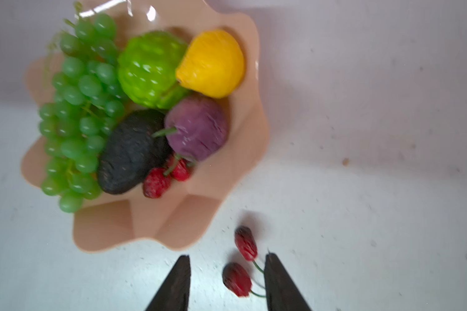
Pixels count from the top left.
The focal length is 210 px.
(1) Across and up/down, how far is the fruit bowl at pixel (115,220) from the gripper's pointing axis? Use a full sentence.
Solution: It's 10.6 centimeters left and 6.3 centimeters down in the gripper's frame.
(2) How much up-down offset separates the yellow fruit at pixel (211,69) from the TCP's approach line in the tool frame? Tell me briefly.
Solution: 6.3 centimeters up.
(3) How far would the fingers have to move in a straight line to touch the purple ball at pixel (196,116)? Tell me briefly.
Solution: The purple ball at pixel (196,116) is 11.7 centimeters away.
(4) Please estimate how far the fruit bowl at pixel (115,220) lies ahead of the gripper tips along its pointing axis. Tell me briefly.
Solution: Roughly 8.9 centimeters ahead of the tips.
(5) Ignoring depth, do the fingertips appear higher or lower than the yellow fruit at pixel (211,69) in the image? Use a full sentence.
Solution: The fingertips are lower in the image.
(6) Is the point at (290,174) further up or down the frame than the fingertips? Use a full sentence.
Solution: The point at (290,174) is further up in the frame.
